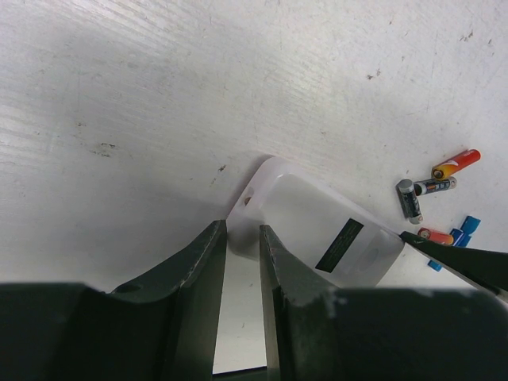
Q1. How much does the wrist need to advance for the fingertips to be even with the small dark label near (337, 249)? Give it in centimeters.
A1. 1.2 cm

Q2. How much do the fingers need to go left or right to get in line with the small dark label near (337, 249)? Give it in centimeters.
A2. 5.6 cm to the right

